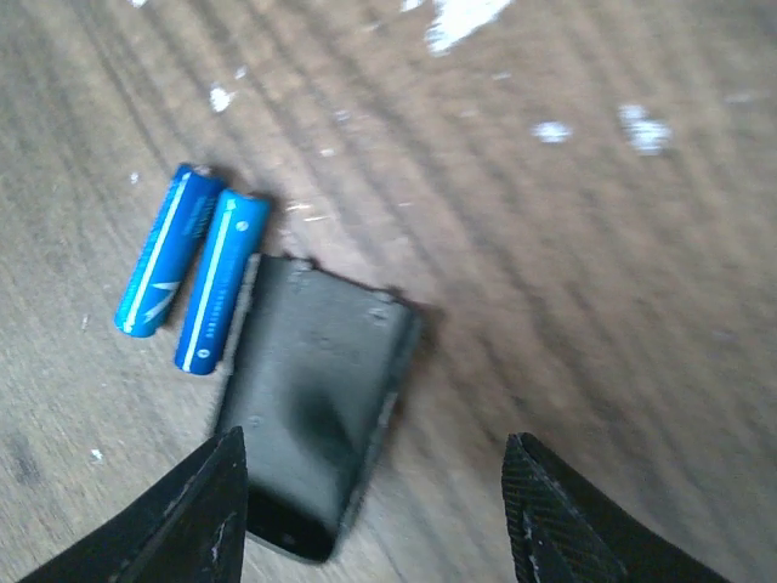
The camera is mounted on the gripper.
gripper aim correction toward the blue battery near <168, 252> (cm; count right and up as positive) = -5.2, +3.4
viewer distance to the blue battery near <168, 252> (cm) = 10.8
